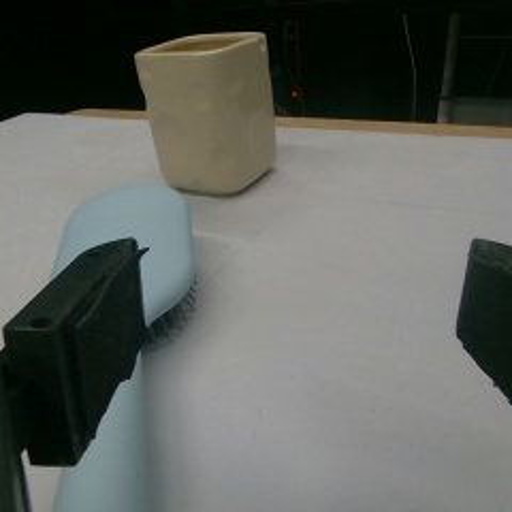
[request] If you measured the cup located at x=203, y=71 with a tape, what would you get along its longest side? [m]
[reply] Around 0.130 m, longest side.
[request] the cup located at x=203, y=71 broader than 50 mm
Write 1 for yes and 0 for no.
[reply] 1
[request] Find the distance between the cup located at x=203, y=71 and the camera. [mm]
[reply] Around 308 mm.
